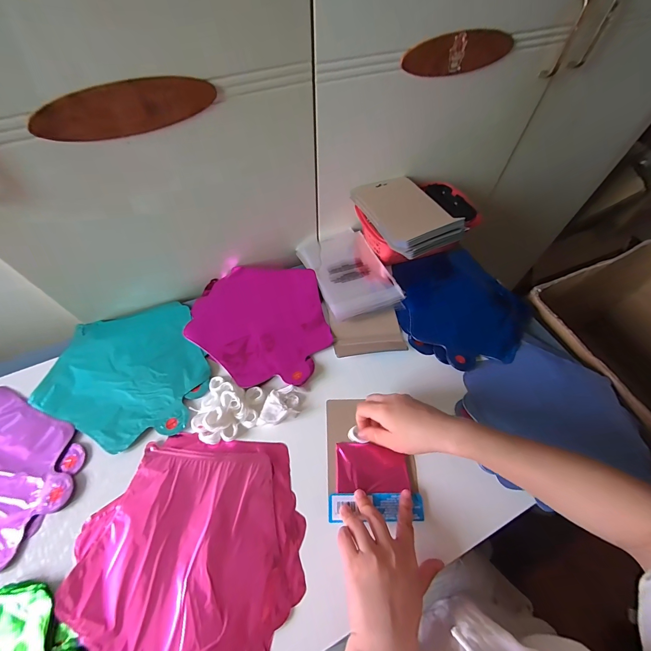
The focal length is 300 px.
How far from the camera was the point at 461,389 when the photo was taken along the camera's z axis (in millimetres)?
452

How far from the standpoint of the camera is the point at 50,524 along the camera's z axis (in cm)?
35.8

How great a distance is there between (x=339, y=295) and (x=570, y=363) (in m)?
0.400

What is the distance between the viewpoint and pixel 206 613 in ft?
1.016

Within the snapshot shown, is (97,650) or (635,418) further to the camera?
(635,418)

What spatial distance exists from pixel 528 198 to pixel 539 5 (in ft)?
2.192

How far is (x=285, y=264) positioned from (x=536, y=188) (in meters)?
0.938

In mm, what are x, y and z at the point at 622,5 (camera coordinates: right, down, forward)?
(470, -506, 470)

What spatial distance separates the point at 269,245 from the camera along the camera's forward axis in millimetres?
645

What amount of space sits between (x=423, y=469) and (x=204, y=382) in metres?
0.332

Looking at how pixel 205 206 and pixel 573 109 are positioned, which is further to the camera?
pixel 573 109

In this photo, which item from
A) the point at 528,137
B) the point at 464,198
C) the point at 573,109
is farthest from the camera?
the point at 528,137

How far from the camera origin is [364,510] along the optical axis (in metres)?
0.350

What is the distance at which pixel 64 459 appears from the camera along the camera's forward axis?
393 mm

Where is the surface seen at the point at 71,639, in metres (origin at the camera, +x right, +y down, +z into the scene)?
(-0.255, 0.316, 0.300)

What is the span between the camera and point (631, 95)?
0.694 m

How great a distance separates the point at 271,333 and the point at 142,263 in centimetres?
31.3

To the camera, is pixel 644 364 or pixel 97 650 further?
pixel 644 364

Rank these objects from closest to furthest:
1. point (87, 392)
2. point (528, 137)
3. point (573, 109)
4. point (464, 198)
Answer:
point (87, 392) → point (464, 198) → point (573, 109) → point (528, 137)

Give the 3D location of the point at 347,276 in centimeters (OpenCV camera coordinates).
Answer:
(4.1, -8.9, 54.5)

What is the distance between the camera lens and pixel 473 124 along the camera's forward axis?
627mm

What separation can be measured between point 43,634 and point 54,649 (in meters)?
0.019

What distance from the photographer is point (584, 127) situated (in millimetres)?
786
